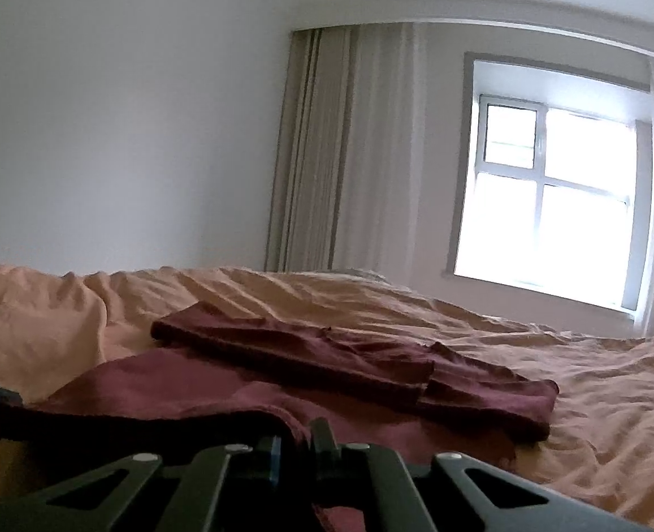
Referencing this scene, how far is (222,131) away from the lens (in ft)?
8.38

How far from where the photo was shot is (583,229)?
296.5cm

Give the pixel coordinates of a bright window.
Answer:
(557, 212)

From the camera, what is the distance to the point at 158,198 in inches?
85.47

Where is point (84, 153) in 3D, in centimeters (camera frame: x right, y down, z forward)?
(-111.6, -56.8, 168.3)

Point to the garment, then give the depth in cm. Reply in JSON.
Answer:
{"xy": [189, 387], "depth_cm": 35.4}

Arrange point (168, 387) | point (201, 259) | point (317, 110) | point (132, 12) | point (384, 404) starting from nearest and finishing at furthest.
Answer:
point (168, 387) < point (384, 404) < point (132, 12) < point (201, 259) < point (317, 110)

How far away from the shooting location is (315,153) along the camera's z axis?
3074mm

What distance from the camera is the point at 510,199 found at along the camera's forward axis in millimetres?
3251

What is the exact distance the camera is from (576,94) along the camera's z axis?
268.2cm

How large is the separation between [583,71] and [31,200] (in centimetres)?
341.9

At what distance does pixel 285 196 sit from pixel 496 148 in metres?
1.86

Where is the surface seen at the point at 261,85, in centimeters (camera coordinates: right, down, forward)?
(-45.0, -132.3, 282.8)

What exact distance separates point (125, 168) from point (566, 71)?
9.613 feet

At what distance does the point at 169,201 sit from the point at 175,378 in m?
2.09

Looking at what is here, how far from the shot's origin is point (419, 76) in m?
2.78

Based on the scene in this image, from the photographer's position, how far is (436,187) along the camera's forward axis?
282.6 cm

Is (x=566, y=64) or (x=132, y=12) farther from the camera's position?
(x=566, y=64)

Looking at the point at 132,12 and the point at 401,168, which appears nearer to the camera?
the point at 132,12
